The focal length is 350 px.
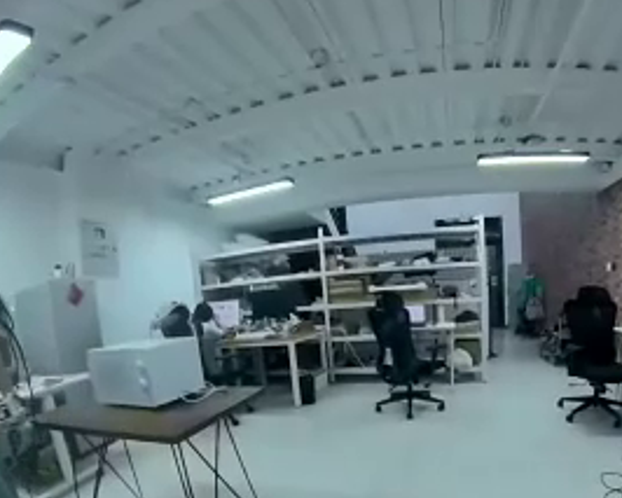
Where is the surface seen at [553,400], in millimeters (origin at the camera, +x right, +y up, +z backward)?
(2259, -1288, -2572)

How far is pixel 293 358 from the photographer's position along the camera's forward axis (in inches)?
139.19

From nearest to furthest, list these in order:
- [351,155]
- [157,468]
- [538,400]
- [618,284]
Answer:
1. [157,468]
2. [538,400]
3. [618,284]
4. [351,155]

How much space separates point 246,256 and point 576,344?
4.356 metres

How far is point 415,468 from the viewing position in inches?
71.12

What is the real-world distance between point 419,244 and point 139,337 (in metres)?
3.624

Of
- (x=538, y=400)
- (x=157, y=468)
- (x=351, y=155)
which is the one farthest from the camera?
(x=351, y=155)

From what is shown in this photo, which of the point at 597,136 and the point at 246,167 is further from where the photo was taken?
the point at 246,167

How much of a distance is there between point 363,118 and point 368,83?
649 mm

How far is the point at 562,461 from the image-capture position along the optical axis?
5.018 ft

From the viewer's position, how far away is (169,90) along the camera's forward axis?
3.036m

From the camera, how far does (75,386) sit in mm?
2142

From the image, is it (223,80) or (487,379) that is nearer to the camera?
(223,80)

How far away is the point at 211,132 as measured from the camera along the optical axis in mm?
3746

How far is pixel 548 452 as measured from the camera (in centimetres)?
168.9

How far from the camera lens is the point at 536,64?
253.3 cm

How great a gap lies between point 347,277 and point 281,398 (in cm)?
170.6

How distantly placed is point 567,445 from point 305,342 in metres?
3.052

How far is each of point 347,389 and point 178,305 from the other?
207.6 cm

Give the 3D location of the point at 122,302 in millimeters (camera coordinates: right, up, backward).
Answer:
(-2109, -487, -3853)

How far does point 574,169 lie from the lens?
3.928 metres

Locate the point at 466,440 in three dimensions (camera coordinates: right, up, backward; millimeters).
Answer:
(1107, -1328, -2083)

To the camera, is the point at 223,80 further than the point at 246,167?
No
